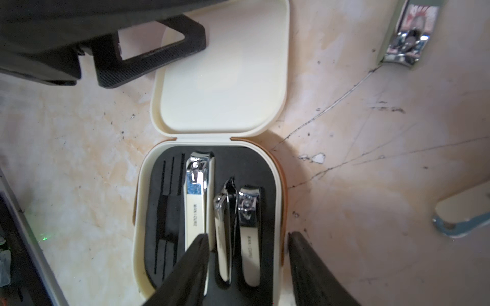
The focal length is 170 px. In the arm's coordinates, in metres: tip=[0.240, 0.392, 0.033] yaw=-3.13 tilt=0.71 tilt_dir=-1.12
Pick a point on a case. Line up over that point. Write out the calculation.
Case: pixel (218, 98)
Spot straight below the gripper: (246, 247)
Error right in the picture ≈ -0.026 m
Error up in the picture ≈ 0.093 m
Picture right, in the arm's axes = (cos(yaw), sin(yaw)) = (cos(-3.13), sin(-3.13)) = (-1.000, -0.012)
Picture up, in the arm's axes = (-sin(yaw), cos(yaw)) = (0.012, -1.000)
Move = error right · picture right + error up · picture up = -0.026 · (-1.000, -0.012) + 0.093 · (0.012, -1.000) = (0.027, -0.093) m
Goal = tip + move = (0.240, 0.392) + (0.027, -0.093) = (0.267, 0.299) m
Distance to move = √(0.027² + (-0.093)²) = 0.097 m
Lined up before moving (within 0.02 m)? 0.097 ≥ 0.02, so no
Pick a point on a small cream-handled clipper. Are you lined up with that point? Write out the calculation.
Small cream-handled clipper: pixel (199, 165)
Spot straight below the gripper: (246, 247)
Error right in the picture ≈ -0.028 m
Error up in the picture ≈ 0.044 m
Picture right, in the arm's axes = (cos(yaw), sin(yaw)) = (cos(-3.13), sin(-3.13)) = (-1.000, -0.012)
Picture up, in the arm's axes = (-sin(yaw), cos(yaw)) = (0.012, -1.000)
Move = error right · picture right + error up · picture up = -0.028 · (-1.000, -0.012) + 0.044 · (0.012, -1.000) = (0.029, -0.044) m
Goal = tip + move = (0.240, 0.392) + (0.029, -0.044) = (0.269, 0.348) m
Distance to move = √(0.029² + (-0.044)²) = 0.053 m
Lined up (within 0.02 m)? 0.053 ≥ 0.02, so no
